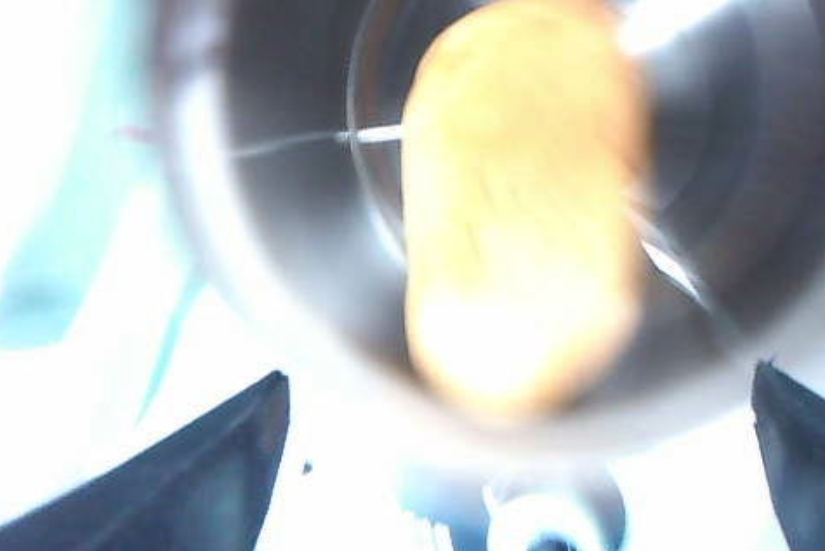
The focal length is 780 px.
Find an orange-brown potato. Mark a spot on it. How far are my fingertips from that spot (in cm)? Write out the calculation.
Where the fingertips would meet: pixel (527, 394), depth ≈ 12.3 cm
Orange-brown potato: pixel (528, 112), depth ≈ 16.8 cm
Ahead = object depth − fingertip depth = 16.8 − 12.3 = 4.5 cm
Right of the fingertips ≈ 0.1 cm
Down from the fingertips ≈ -5.0 cm
Straight-line distance = √(ahead² + right² + down²) = √(4.5² + 0.1² + (-5.0)²) = 6.7 cm
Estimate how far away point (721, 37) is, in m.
0.266
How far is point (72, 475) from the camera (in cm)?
24.3
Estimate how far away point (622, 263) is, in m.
0.175
